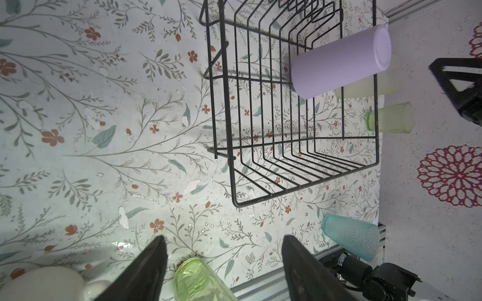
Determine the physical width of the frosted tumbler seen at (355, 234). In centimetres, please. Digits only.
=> 7.2
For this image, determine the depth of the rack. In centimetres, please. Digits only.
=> 36.2
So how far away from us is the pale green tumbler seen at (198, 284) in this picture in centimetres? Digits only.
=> 23.1
